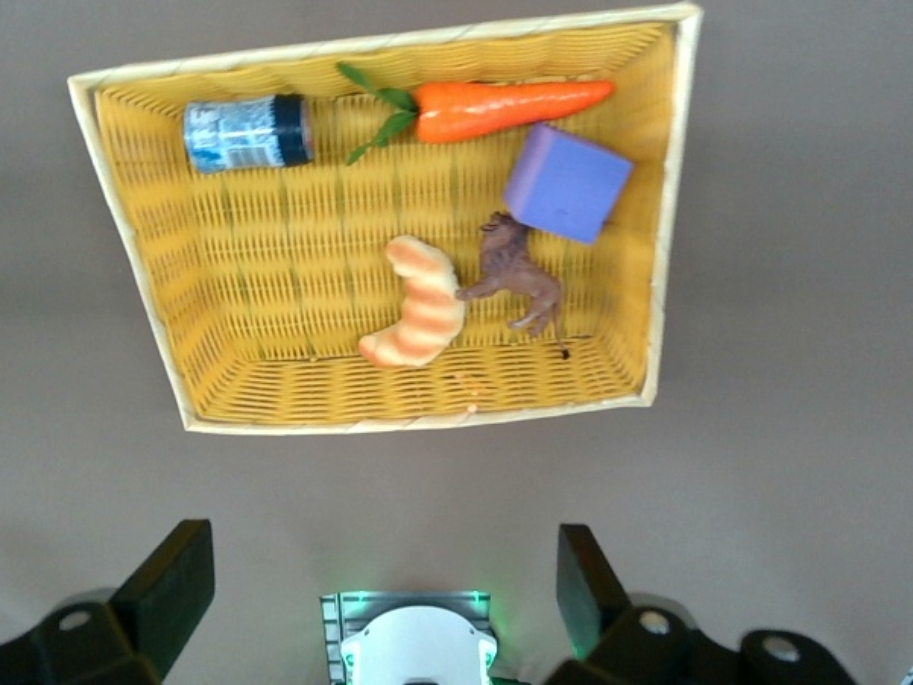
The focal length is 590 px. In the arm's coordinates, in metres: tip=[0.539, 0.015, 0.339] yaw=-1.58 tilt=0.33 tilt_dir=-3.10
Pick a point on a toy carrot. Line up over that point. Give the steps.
Toy carrot: at (451, 111)
Spot straight below the gripper: (404, 215)
Offset right in the image ≈ 0.034 m
Offset up in the image ≈ 0.082 m
Image right, in the arm's axes = (cos(yaw), sin(yaw)) = (cos(-1.58), sin(-1.58)) = (-0.009, -1.000)
Image up, in the arm's axes = (-sin(yaw), cos(yaw)) = (1.000, -0.009)
Move = offset right * image right + offset up * image up = 0.034 * (-0.009, -1.000) + 0.082 * (1.000, -0.009) = (0.082, -0.035) m
New position = tip + move = (0.539, 0.015) + (0.082, -0.035) = (0.621, -0.020) m
Distance to move = sqrt(0.082^2 + (-0.035)^2) = 0.089 m
Already lined up (within 0.02 m)? 0.089 >= 0.02, so no
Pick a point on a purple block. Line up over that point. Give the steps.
Purple block: at (567, 183)
Spot straight below the gripper: (404, 215)
Offset right in the image ≈ 0.112 m
Offset up in the image ≈ 0.038 m
Image right, in the arm's axes = (cos(yaw), sin(yaw)) = (cos(-1.58), sin(-1.58)) = (-0.009, -1.000)
Image up, in the arm's axes = (-sin(yaw), cos(yaw)) = (1.000, -0.009)
Move = offset right * image right + offset up * image up = 0.112 * (-0.009, -1.000) + 0.038 * (1.000, -0.009) = (0.037, -0.112) m
New position = tip + move = (0.539, 0.015) + (0.037, -0.112) = (0.576, -0.097) m
Distance to move = sqrt(0.037^2 + (-0.112)^2) = 0.118 m
Already lined up (within 0.02 m)? 0.118 >= 0.02, so no
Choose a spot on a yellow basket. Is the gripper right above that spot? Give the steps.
Yellow basket: at (263, 271)
Spot straight below the gripper: (404, 215)
Offset right in the image ≈ -0.118 m
Offset up in the image ≈ -0.045 m
Image right, in the arm's axes = (cos(yaw), sin(yaw)) = (cos(-1.58), sin(-1.58)) = (-0.009, -1.000)
Image up, in the arm's axes = (-sin(yaw), cos(yaw)) = (1.000, -0.009)
Move = offset right * image right + offset up * image up = -0.118 * (-0.009, -1.000) + (-0.045) * (1.000, -0.009) = (-0.044, 0.118) m
New position = tip + move = (0.539, 0.015) + (-0.044, 0.118) = (0.495, 0.133) m
Distance to move = sqrt((-0.044)^2 + 0.118^2) = 0.126 m
Lined up (within 0.02 m)? 0.126 >= 0.02, so no
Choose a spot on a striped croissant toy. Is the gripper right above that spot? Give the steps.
Striped croissant toy: at (432, 313)
Spot straight below the gripper: (404, 215)
Offset right in the image ≈ 0.021 m
Offset up in the image ≈ -0.070 m
Image right, in the arm's axes = (cos(yaw), sin(yaw)) = (cos(-1.58), sin(-1.58)) = (-0.009, -1.000)
Image up, in the arm's axes = (-sin(yaw), cos(yaw)) = (1.000, -0.009)
Move = offset right * image right + offset up * image up = 0.021 * (-0.009, -1.000) + (-0.070) * (1.000, -0.009) = (-0.070, -0.020) m
New position = tip + move = (0.539, 0.015) + (-0.070, -0.020) = (0.469, -0.005) m
Distance to move = sqrt((-0.070)^2 + (-0.020)^2) = 0.073 m
Lined up (within 0.02 m)? 0.073 >= 0.02, so no
